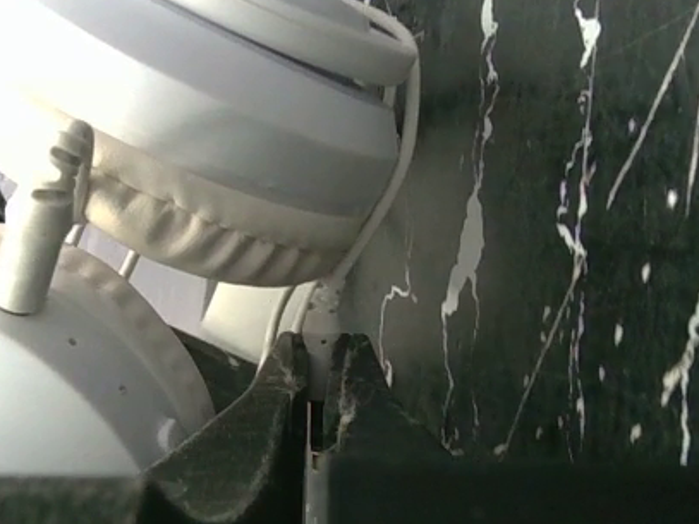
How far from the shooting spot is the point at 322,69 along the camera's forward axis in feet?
0.483

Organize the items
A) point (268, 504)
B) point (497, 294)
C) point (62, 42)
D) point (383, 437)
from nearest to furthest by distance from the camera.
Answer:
point (268, 504), point (383, 437), point (62, 42), point (497, 294)

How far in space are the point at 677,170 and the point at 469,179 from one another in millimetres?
63

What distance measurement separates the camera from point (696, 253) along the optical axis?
9.9 cm

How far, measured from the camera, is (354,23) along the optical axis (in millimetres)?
148

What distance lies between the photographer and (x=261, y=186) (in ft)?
0.444

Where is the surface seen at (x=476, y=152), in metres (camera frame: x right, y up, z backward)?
(0.028, 0.024, -0.163)

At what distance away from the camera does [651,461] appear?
102mm

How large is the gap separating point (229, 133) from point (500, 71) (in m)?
0.061

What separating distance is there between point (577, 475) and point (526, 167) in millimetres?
115

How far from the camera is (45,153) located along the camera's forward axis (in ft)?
0.413

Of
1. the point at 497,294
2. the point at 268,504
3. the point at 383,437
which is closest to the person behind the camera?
the point at 268,504

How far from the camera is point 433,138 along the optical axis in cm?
18.5

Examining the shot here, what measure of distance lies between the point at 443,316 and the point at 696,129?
78 mm

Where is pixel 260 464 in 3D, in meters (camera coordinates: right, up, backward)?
(-0.010, -0.022, -0.082)

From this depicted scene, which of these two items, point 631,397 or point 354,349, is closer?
point 631,397

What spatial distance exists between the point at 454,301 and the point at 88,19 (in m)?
0.092

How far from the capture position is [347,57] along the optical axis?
0.476 ft

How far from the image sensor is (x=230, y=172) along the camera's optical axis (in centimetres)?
13.3

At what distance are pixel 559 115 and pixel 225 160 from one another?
6.0cm

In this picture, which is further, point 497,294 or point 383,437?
point 497,294

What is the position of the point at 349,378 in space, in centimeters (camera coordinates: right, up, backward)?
(0.0, -1.8, -11.5)
